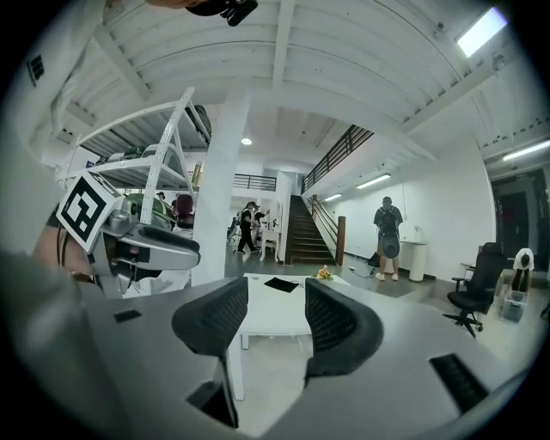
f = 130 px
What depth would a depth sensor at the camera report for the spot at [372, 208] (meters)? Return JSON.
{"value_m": 3.40}
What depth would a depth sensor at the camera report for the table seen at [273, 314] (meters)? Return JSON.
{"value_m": 0.51}
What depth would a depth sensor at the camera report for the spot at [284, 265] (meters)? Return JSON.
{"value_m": 2.81}
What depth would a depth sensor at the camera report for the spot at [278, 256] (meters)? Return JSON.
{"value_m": 3.11}
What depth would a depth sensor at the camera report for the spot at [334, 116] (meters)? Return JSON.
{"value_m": 1.36}
